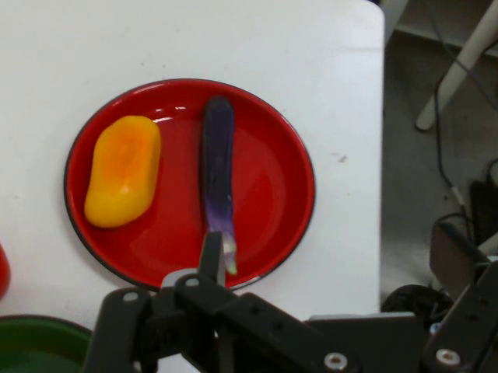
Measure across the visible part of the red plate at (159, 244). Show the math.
True size ≈ 24.0 cm
Opposite edges: (64, 188), (313, 179)
Size in pixels = √((313 − 64)² + (188 − 179)²) = 249 px
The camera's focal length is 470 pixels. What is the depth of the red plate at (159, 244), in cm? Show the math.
Depth = focal length × true size ÷ size in pixels = 470 × 24.0 ÷ 249 = 45.3 cm
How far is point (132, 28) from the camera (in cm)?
61.0
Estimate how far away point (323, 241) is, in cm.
48.5
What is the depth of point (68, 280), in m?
0.434
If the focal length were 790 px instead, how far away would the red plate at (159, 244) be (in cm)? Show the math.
Depth = focal length × true size ÷ size in pixels = 790 × 24.0 ÷ 249 = 76.1 cm
